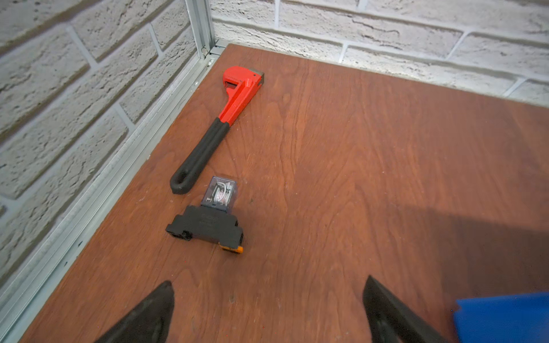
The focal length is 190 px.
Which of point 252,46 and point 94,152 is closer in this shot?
point 94,152

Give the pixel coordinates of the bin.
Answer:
[502, 317]

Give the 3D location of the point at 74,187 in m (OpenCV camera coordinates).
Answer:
(-0.254, 0.010, 0.251)

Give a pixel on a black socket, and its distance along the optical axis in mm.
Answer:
[208,222], 187 mm

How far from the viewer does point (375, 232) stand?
21.3cm

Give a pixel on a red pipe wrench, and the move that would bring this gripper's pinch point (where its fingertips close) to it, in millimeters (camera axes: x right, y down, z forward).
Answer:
[237,92], offset (-48, -174, 200)

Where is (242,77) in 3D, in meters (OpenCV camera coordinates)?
(-0.043, -0.151, 0.306)

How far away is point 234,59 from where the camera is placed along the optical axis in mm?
365

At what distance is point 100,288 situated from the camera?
17.7 cm

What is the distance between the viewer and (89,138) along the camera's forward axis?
255 millimetres

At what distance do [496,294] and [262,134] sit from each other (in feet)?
0.974

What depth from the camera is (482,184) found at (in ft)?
0.826

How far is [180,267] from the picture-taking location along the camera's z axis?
188 millimetres

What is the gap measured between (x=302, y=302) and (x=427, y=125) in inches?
12.29

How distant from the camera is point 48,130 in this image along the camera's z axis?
0.210 m

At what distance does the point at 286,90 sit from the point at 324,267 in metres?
0.262

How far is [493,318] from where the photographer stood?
0.448 ft

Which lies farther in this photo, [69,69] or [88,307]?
[69,69]

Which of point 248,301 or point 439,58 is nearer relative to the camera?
point 248,301
